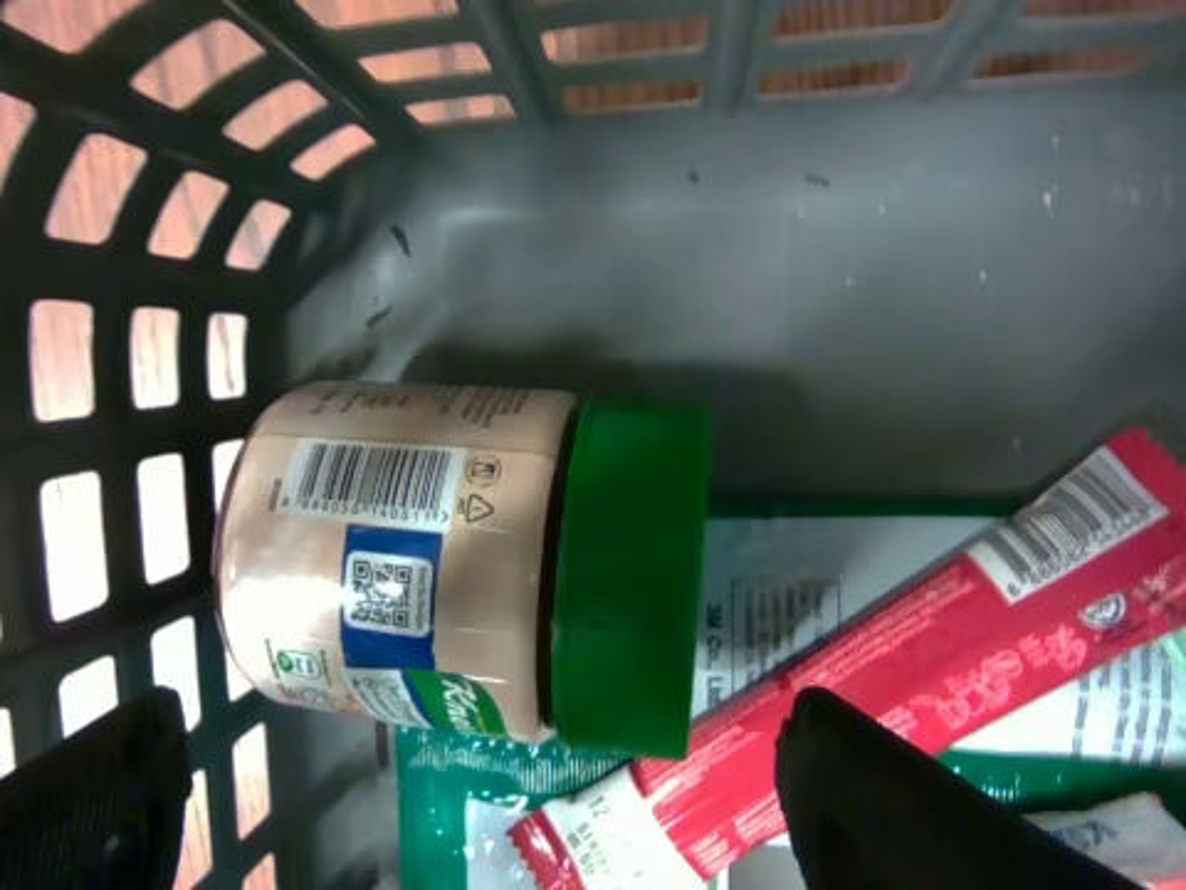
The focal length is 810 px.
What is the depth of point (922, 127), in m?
0.16
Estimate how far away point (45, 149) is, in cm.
11.9
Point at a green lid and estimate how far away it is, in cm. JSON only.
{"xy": [631, 545], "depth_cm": 12.4}
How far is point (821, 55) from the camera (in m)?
0.14
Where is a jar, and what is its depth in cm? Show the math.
Position in the image: (460, 530)
Edge pixels: (219, 541), (697, 581)
Size in the image = √((697 − 219)² + (581 − 541)²) = 480 px
Physical size ≈ 8.0 cm
Distance = focal length × physical size ÷ size in the image = 810 × 8.0 ÷ 480 = 13.5 cm
